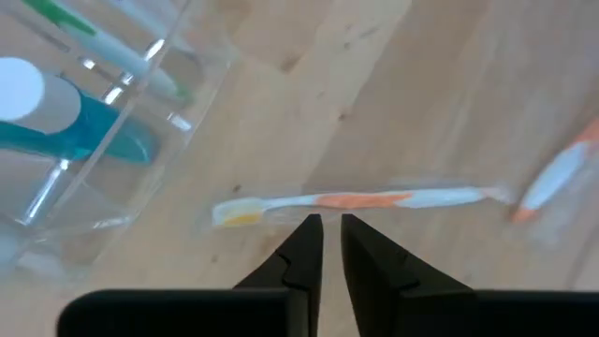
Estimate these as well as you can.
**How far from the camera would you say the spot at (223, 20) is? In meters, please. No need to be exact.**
0.20 m

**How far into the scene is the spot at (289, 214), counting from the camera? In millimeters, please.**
192 mm

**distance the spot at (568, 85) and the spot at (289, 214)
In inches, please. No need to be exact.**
9 in

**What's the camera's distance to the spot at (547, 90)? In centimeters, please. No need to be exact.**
21 cm

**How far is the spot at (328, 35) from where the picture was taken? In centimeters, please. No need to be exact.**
20 cm

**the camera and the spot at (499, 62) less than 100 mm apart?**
No

